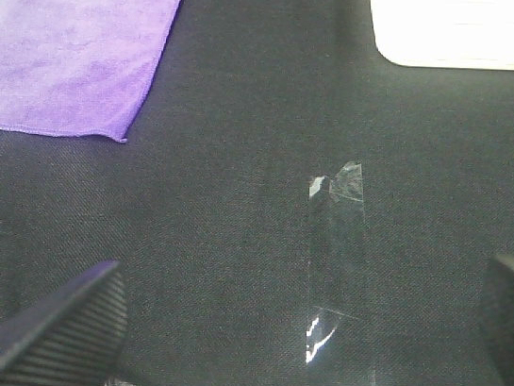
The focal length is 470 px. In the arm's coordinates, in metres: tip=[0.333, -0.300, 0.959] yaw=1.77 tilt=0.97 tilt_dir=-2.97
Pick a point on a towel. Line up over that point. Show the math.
Towel: at (85, 45)
Where the gripper would land: below the image
Offset right in the image ≈ -0.196 m
Offset up in the image ≈ 0.324 m
Image right, in the arm's axes = (cos(yaw), sin(yaw)) = (cos(1.77), sin(1.77)) = (-0.198, 0.980)
Image up, in the arm's axes = (-sin(yaw), cos(yaw)) = (-0.980, -0.198)
Move = offset right × image right + offset up × image up = -0.196 × (-0.198, 0.980) + 0.324 × (-0.980, -0.198) = (-0.279, -0.256) m
Goal = tip + move = (0.333, -0.300) + (-0.279, -0.256) = (0.054, -0.556) m
Length of the move = √((-0.279)² + (-0.256)²) = 0.379 m
Already lined up (within 0.02 m)? 0.379 ≥ 0.02, so no
